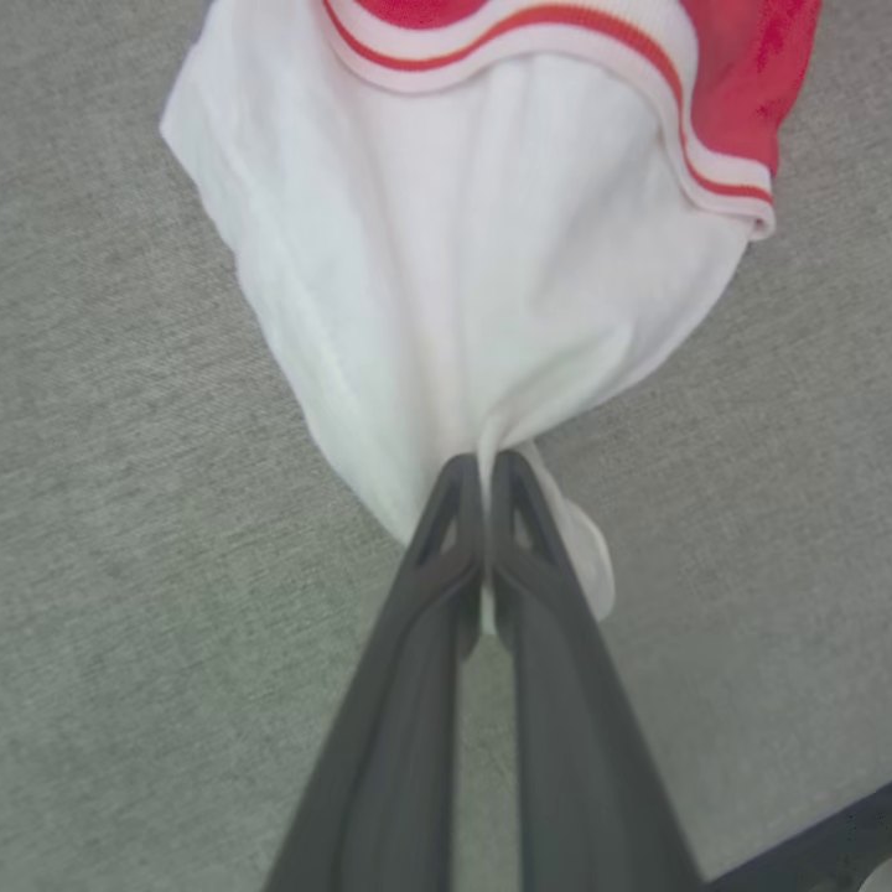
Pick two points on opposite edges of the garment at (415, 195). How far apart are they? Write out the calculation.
True span ≈ 12.4 cm
Opposite edges: (168, 100), (709, 309)
Apparent span = √((709 − 168)² + (309 − 100)²) = 580 px
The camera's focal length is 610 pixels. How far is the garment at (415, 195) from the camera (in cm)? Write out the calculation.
Depth = focal length × true span ÷ apparent span = 610 × 12.4 ÷ 580 = 13.0 cm
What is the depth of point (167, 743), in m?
0.12
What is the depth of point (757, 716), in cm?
13.2
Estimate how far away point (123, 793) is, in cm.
12.0
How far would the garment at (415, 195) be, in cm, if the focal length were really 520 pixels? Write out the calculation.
Depth = focal length × true span ÷ apparent span = 520 × 12.4 ÷ 580 = 11.1 cm
